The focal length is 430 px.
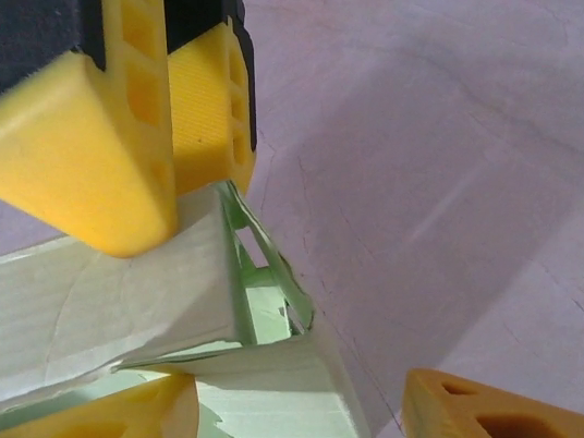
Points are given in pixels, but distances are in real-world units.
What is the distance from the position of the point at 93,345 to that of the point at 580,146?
0.22 m

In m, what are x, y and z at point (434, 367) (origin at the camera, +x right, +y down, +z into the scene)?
(0.052, 0.055, 0.155)

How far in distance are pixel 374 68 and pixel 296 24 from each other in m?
0.10

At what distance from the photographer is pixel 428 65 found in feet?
0.91

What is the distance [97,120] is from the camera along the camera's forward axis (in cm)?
6.9

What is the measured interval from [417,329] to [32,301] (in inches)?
5.22

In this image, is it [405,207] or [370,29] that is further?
[370,29]

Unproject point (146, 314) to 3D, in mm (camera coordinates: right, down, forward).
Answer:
(-27, 18, 78)

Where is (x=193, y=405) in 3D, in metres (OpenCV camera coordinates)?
(-0.021, 0.040, 0.090)

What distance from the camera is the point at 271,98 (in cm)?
29.7

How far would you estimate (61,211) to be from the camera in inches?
3.12

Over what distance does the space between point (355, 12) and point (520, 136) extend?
19.1 centimetres

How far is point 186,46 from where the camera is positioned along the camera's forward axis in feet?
0.41

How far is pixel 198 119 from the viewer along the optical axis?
0.401 ft

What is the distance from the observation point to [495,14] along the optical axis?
0.972 ft

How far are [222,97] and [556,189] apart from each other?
15.7 centimetres

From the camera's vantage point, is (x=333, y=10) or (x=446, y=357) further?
(x=333, y=10)

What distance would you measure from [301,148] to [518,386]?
0.17 m

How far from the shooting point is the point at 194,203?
95 millimetres

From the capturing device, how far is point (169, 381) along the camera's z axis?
0.08 metres

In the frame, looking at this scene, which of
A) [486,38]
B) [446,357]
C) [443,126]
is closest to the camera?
[446,357]

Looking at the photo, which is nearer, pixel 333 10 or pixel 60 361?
pixel 60 361

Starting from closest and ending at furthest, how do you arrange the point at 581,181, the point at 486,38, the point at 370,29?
the point at 581,181, the point at 486,38, the point at 370,29
